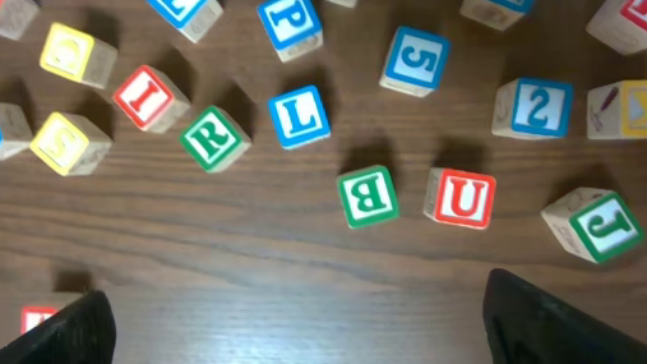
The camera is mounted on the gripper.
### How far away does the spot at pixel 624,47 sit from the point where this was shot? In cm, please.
25.7 centimeters

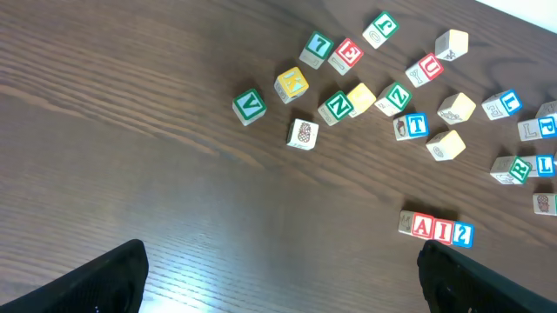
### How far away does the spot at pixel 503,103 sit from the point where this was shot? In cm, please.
40.0 centimeters

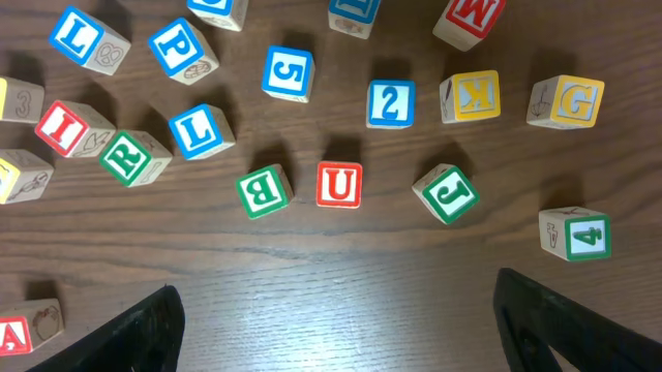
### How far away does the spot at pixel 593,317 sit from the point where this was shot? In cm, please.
6.5 centimeters

